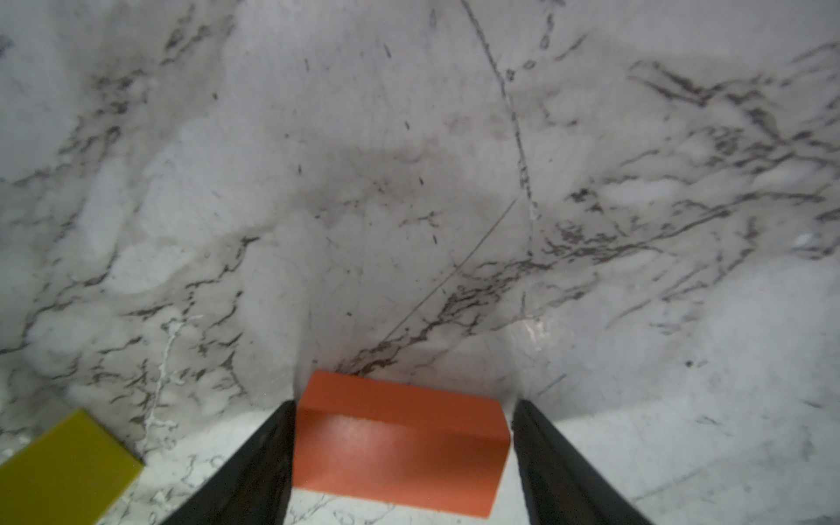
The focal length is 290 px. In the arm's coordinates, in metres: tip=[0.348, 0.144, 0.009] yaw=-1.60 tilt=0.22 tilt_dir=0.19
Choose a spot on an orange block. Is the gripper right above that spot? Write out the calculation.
Orange block: pixel (399, 441)
Going straight down, the gripper lands at: (405, 419)
Gap right in the picture ≈ -0.001 m
Gap up in the picture ≈ 0.004 m
Picture right, in the arm's axes = (cos(yaw), sin(yaw)) = (cos(-1.60), sin(-1.60)) = (-0.029, -1.000)
Picture up, in the arm's axes = (-sin(yaw), cos(yaw)) = (1.000, -0.029)
Move = gap right × picture right + gap up × picture up = -0.001 × (-0.029, -1.000) + 0.004 × (1.000, -0.029) = (0.004, 0.001) m
New position = tip + move = (0.348, 0.144) + (0.004, 0.001) = (0.352, 0.145) m
Length of the move = √(0.004² + 0.001²) = 0.004 m
Lined up (within 0.02 m)? 0.004 < 0.02, so yes
